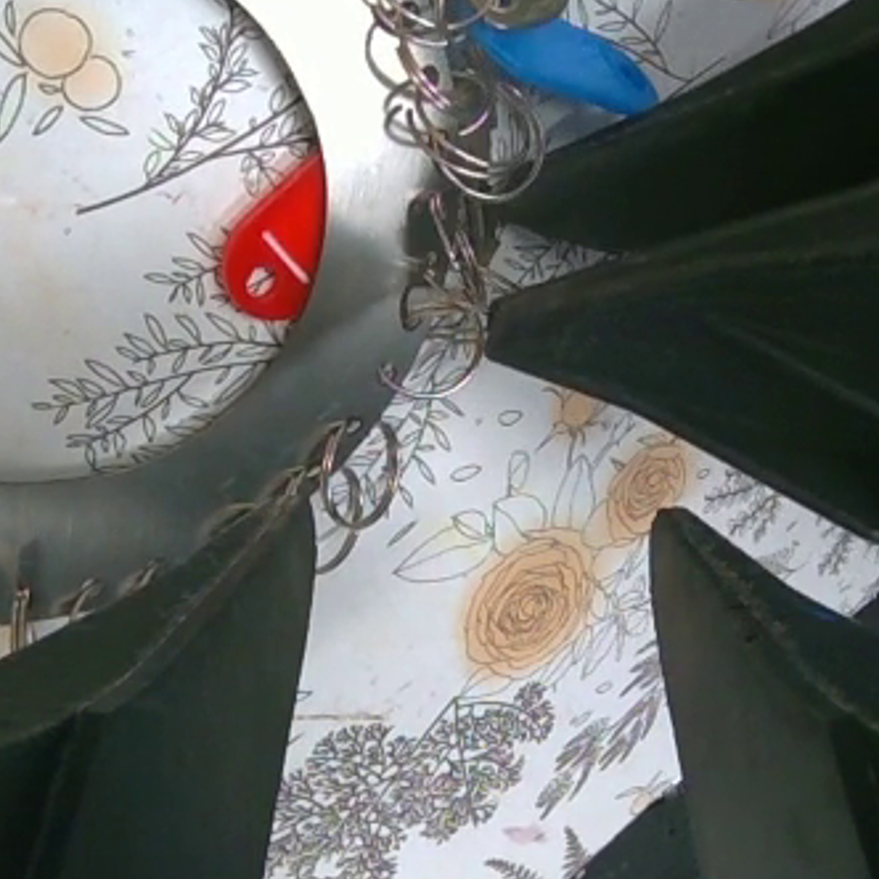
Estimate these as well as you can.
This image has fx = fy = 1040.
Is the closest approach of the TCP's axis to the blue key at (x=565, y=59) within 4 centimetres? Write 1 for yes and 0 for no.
1

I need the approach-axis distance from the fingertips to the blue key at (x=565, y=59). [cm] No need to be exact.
The gripper's remaining advance to be level with the blue key at (x=565, y=59) is 8 centimetres.

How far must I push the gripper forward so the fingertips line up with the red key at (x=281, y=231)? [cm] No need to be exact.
Depth-wise, along the approach, the red key at (x=281, y=231) lies in front of the fingers by 6 centimetres.

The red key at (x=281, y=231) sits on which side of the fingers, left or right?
In this image, the red key at (x=281, y=231) sits on the gripper's left.

